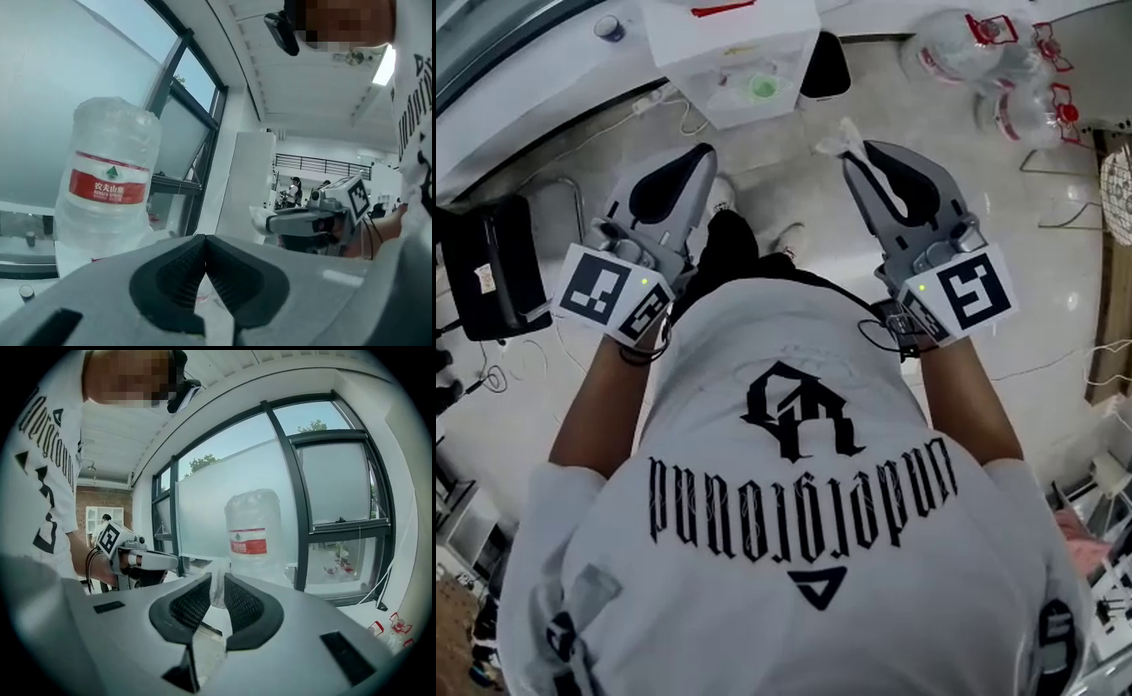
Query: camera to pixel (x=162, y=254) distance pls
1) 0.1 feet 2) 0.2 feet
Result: 2
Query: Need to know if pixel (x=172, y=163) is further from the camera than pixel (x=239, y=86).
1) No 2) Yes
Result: 1
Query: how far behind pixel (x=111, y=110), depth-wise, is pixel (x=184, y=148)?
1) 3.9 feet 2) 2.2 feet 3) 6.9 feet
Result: 1
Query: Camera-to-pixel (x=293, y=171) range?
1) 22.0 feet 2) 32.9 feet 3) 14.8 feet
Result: 1
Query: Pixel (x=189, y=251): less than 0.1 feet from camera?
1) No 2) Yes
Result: 1
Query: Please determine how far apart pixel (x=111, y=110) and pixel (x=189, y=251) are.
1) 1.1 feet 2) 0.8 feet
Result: 1
